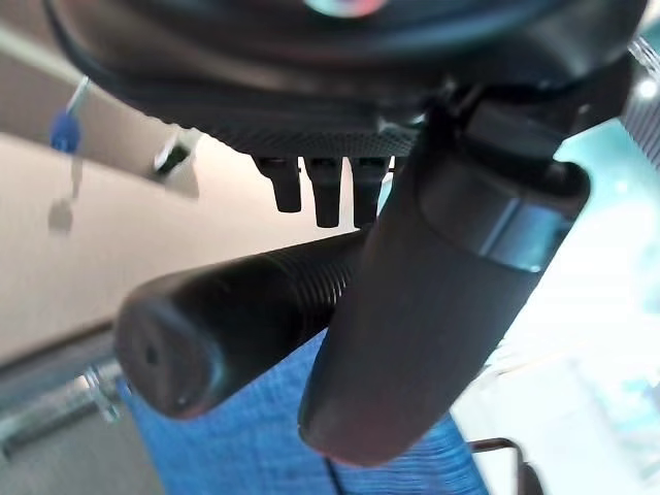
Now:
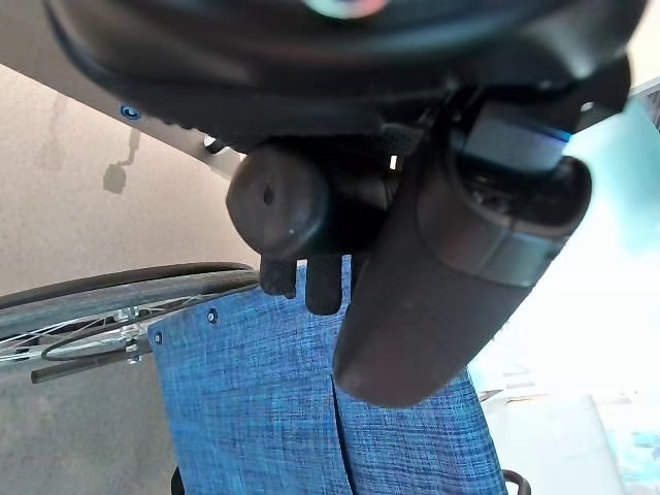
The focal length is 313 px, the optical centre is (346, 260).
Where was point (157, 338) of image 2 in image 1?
[127, 390]
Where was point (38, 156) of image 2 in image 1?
out of view
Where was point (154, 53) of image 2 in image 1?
on the gripper
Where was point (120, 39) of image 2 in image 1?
on the gripper
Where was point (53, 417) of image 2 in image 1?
[35, 485]
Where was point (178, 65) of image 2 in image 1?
on the gripper
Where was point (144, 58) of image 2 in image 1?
on the gripper
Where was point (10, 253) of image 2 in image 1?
out of view
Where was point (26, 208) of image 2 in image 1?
out of view
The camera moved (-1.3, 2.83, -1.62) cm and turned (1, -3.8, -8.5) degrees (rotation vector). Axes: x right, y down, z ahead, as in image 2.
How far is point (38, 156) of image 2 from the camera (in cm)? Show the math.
In image 1: out of view, so can't triangulate
Estimated depth ≈ 65.5 cm
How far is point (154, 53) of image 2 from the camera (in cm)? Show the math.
In image 1: it moves with the camera, so can't triangulate
Estimated depth ≈ 4.5 cm
